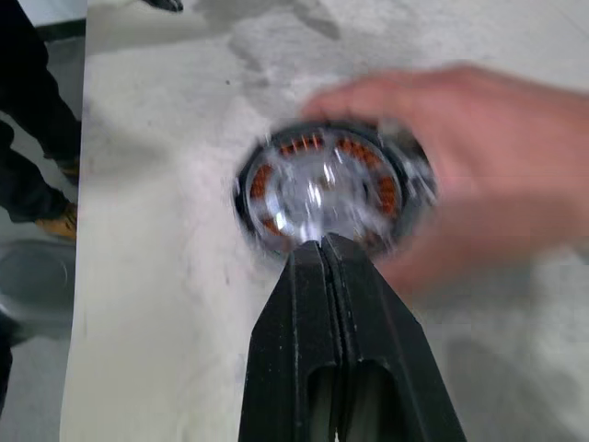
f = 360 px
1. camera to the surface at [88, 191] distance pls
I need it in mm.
about 219 mm
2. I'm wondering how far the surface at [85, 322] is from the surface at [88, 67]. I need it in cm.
about 20.1 cm
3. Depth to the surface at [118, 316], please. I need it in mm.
about 181 mm
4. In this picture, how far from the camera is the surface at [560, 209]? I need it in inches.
about 4.3 in
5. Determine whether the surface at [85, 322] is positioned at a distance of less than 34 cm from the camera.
yes
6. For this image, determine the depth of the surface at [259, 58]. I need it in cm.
about 27.4 cm
